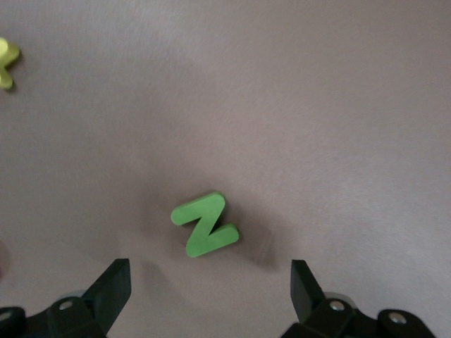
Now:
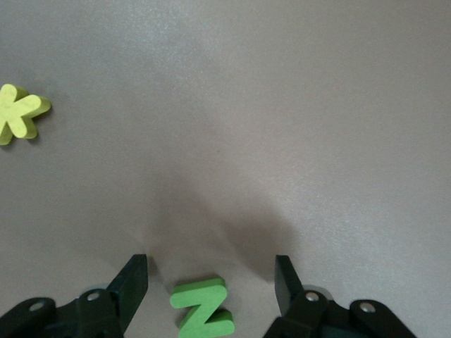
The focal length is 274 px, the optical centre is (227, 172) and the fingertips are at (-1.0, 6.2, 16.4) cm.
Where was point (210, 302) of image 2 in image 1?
[210, 213]
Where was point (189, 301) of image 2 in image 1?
[190, 216]
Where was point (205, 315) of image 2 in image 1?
[208, 226]
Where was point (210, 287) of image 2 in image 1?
[208, 198]
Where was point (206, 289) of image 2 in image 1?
[205, 201]
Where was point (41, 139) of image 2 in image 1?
[18, 87]
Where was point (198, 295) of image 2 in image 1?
[197, 208]
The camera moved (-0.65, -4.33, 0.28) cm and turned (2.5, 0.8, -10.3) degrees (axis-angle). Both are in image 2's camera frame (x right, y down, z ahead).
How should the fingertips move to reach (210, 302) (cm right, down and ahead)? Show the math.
In image 1: (210, 213)
Lens distortion: small
Corrected for the turn = (210, 213) rotated by (-2.5, -0.8, 10.3) degrees = (198, 221)
Parallax in y = 221 − 302 = -81 px
Pixels from centre = 221 − 172 = 49 px
Depth = (focal length × move down − pixels from centre × move ahead) ÷ parallax = (274 × (-4.33) − 49 × 0.28) ÷ (-81) = (-1186.42 − 13.72) ÷ (-81) = -1200.14 ÷ (-81) = 14.8 cm
Right of the camera = (x − centre x) × depth ÷ focal length = (210 − 227) × 14.8 ÷ 274 = -0.9 cm
Down from the camera = (y − centre y) × depth ÷ focal length = (302 − 172) × 14.8 ÷ 274 = 7.0 cm
Offset = (right, down, depth) − fingertips = (-0.9, 7.0, 14.8) − (-1.0, 6.2, 16.4) = (0.1, 0.8, -1.6) cm
Would the fingertips close on that exact spot? yes
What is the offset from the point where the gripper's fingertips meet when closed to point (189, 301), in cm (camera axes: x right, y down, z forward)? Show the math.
In image 1: (190, 216)
Lens distortion: small
Corrected for the turn = (190, 216) rotated by (-2.5, -0.8, 10.3) degrees = (177, 221)
Parallax in y = 221 − 301 = -80 px
Pixels from centre = 221 − 172 = 49 px
Depth = (focal length × move down − pixels from centre × move ahead) ÷ parallax = (274 × (-4.33) − 49 × 0.28) ÷ (-80) = (-1186.42 − 13.72) ÷ (-80) = -1200.14 ÷ (-80) = 15.0 cm
Right of the camera = (x − centre x) × depth ÷ focal length = (189 − 227) × 15.0 ÷ 274 = -2.1 cm
Down from the camera = (y − centre y) × depth ÷ focal length = (301 − 172) × 15.0 ÷ 274 = 7.1 cm
Offset = (right, down, depth) − fingertips = (-2.1, 7.1, 15.0) − (-1.0, 6.2, 16.4) = (-1.1, 0.9, -1.4) cm
Would the fingertips close on that exact spot? yes
